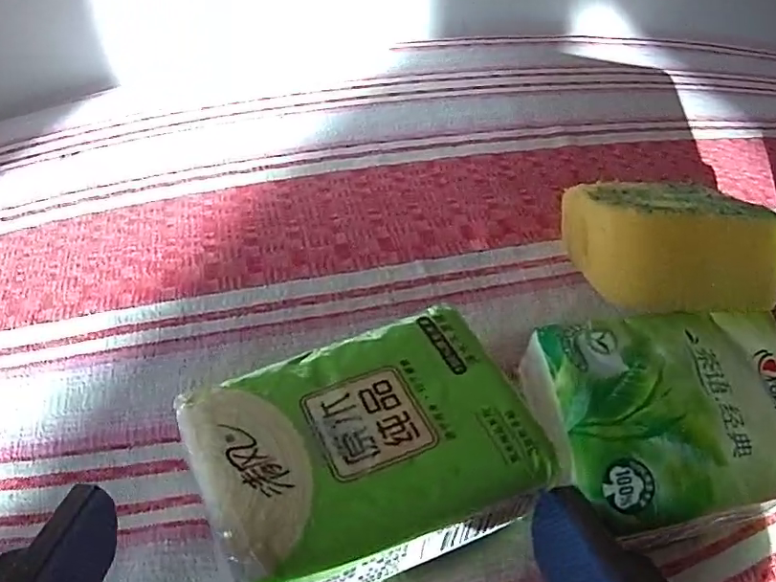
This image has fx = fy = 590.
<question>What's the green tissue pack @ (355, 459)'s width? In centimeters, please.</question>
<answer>Around 6.6 cm across.</answer>
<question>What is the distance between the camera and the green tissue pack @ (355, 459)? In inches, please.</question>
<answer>Around 4.3 in.</answer>
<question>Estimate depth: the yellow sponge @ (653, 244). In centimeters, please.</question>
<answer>12.2 cm from the camera.</answer>
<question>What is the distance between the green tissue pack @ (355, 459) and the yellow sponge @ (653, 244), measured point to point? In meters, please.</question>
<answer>I get 0.085 m.</answer>
